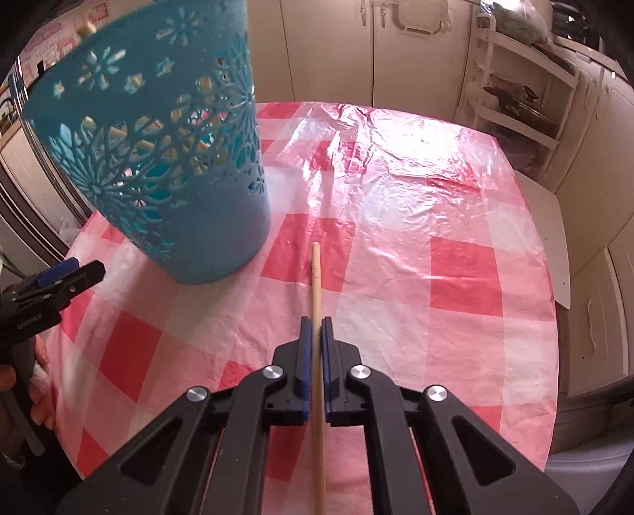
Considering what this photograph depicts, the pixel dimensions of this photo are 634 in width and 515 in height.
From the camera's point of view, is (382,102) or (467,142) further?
(382,102)

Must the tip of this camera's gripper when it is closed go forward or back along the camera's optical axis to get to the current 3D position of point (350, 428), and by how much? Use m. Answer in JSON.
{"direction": "back", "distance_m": 0.033}

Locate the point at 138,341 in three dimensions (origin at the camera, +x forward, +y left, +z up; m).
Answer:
(0.128, 0.122, -0.052)

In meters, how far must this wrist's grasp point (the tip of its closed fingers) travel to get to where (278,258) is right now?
0.06

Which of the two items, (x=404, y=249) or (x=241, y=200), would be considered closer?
(x=241, y=200)

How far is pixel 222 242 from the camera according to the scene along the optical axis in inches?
5.27

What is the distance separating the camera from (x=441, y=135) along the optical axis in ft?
0.76

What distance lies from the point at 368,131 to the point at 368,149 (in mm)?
41

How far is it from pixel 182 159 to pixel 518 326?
0.696ft

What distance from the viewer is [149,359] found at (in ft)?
0.40

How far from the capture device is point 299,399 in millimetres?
69

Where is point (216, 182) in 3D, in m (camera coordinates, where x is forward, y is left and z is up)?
(0.114, 0.052, 0.043)

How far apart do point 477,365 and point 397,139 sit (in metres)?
0.23

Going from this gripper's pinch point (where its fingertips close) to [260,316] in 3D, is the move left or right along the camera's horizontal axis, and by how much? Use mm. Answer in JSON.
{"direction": "left", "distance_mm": 34}

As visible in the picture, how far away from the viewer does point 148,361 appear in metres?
0.12

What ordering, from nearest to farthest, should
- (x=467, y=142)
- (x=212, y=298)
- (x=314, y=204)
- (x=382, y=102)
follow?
(x=212, y=298), (x=314, y=204), (x=467, y=142), (x=382, y=102)

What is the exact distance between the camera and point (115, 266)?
0.16 metres

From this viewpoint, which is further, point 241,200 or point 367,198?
point 367,198

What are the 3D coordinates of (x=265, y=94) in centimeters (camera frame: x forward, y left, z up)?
(98.4, 25.5, 85.8)

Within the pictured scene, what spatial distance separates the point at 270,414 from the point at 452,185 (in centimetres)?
21.6

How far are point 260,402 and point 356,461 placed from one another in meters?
0.06

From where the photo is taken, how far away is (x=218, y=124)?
99 mm

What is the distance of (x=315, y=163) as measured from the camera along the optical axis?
208 millimetres

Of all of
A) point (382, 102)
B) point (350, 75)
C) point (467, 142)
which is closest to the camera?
point (467, 142)

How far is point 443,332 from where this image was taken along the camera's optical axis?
121mm

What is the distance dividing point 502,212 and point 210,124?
226 mm

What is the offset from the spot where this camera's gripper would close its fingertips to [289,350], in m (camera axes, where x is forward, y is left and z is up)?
(-0.035, 0.012, 0.002)
